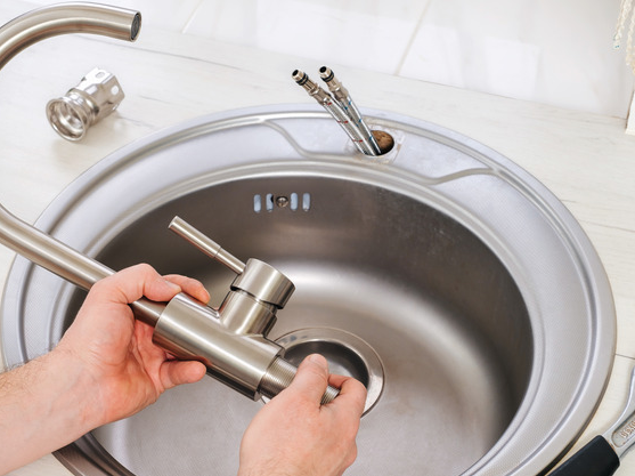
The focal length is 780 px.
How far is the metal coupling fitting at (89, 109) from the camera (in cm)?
108.6
